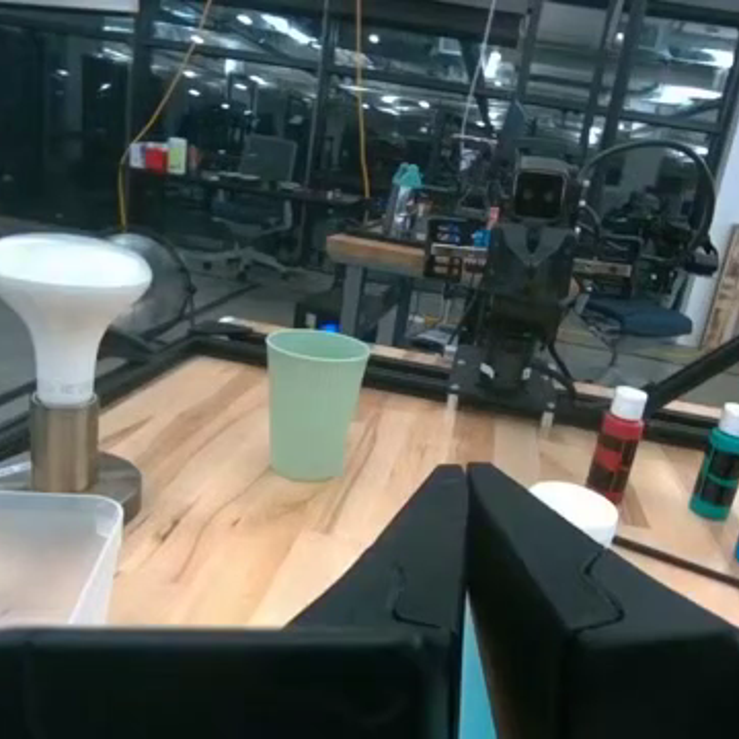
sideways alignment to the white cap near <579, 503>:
41 mm right.
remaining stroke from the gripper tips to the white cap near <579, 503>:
81 mm.
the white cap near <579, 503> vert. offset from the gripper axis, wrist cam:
51 mm down.
